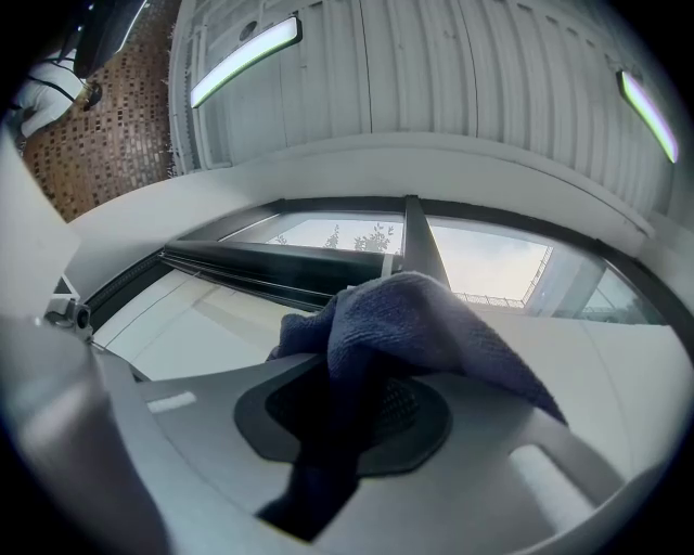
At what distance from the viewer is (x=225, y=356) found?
0.696 ft

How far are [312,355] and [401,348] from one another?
0.162 ft

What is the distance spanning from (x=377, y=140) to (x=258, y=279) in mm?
1000

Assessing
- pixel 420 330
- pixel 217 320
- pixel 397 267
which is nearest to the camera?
pixel 420 330

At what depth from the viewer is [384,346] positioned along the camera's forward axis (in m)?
0.07

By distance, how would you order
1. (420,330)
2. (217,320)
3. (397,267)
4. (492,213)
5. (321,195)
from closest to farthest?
(420,330)
(397,267)
(217,320)
(492,213)
(321,195)

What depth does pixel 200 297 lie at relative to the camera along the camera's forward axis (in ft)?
1.10

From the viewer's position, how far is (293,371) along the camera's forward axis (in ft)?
0.22

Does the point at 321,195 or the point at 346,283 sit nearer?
the point at 346,283

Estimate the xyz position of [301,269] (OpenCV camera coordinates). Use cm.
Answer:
(-6.4, -0.8, 23.1)

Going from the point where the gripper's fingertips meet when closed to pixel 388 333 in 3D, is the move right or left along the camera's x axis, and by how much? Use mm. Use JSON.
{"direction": "right", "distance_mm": 26}

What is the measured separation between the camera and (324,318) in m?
0.10

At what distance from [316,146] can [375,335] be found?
1255mm

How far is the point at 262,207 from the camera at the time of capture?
3.218 ft

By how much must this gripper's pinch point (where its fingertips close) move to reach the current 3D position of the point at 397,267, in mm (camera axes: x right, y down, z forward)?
(69, -63, 90)

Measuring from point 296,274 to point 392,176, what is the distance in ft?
2.98

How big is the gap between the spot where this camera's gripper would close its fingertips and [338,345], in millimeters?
35

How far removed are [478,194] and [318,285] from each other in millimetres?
1026

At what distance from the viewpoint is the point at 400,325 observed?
0.07 meters

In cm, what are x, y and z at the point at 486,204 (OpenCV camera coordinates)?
(79.0, -40.1, 72.2)

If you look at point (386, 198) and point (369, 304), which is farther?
point (386, 198)

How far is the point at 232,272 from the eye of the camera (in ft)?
0.96

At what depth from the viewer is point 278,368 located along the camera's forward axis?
6.8 cm

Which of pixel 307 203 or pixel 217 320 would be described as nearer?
pixel 217 320

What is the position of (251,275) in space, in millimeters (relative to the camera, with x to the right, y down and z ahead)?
(-176, 2, 277)

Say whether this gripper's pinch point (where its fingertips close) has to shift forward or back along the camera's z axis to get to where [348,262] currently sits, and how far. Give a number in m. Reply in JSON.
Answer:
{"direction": "forward", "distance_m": 0.100}

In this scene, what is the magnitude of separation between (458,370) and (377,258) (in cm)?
15.8
